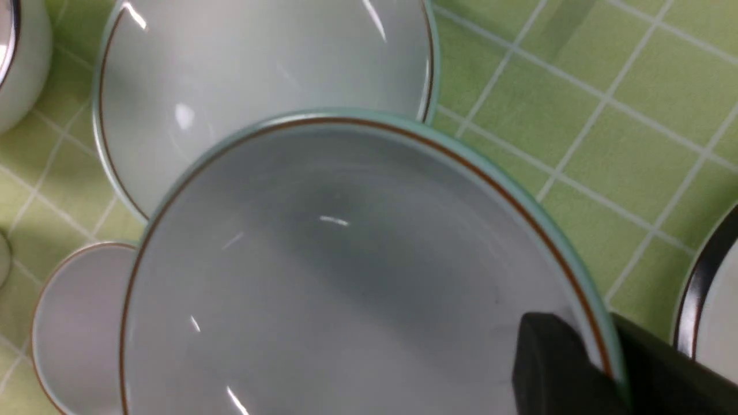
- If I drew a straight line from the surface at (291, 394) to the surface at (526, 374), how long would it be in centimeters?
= 10.3
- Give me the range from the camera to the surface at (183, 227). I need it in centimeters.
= 17.7
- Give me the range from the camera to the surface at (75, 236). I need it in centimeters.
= 29.3
